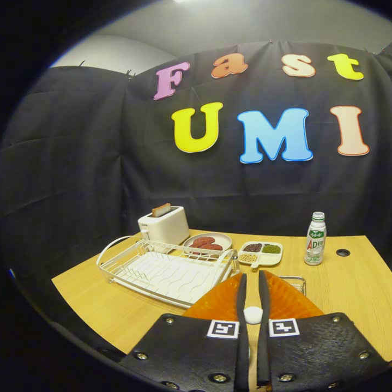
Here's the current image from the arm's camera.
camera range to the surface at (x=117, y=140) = 106 cm
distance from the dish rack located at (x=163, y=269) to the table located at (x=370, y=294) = 63 cm
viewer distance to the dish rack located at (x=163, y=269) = 55 cm
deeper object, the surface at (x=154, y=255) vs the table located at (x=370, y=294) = the surface at (x=154, y=255)
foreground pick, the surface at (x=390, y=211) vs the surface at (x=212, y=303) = the surface at (x=212, y=303)
